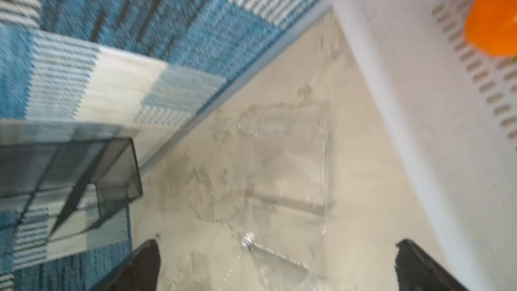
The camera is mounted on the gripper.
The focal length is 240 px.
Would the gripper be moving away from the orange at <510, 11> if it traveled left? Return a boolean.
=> True
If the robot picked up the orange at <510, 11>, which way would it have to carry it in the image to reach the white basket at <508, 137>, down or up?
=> Down
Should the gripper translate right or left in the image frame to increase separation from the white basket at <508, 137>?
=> Left
